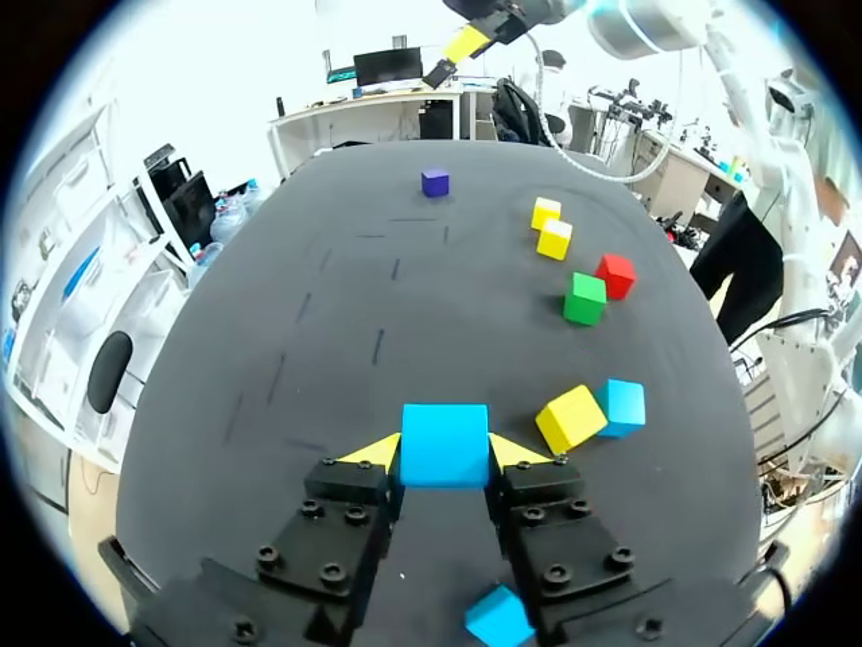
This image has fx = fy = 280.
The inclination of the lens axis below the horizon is 53 degrees.
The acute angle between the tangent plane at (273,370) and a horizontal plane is 0 degrees.
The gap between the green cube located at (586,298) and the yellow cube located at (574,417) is 0.080 m.
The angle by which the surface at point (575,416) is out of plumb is 89 degrees.
